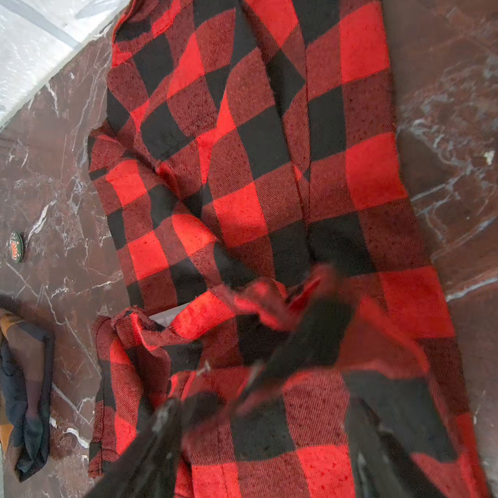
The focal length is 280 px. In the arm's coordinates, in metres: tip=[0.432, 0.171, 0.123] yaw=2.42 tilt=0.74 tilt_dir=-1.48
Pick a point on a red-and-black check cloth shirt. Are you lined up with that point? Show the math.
Red-and-black check cloth shirt: pixel (246, 170)
Going straight down, the gripper lands at: (349, 332)
Error right in the picture ≈ -0.072 m
Error up in the picture ≈ 0.109 m
Picture right, in the arm's axes = (cos(yaw), sin(yaw)) = (cos(2.42), sin(2.42)) = (-0.751, 0.661)
Picture up, in the arm's axes = (-sin(yaw), cos(yaw)) = (-0.661, -0.751)
Move = error right × picture right + error up × picture up = -0.072 × (-0.751, 0.661) + 0.109 × (-0.661, -0.751) = (-0.018, -0.129) m
Target = tip + move = (0.432, 0.171) + (-0.018, -0.129) = (0.414, 0.042) m
Length of the move = √((-0.018)² + (-0.129)²) = 0.130 m
Lined up (within 0.02 m)? 0.130 ≥ 0.02, so no
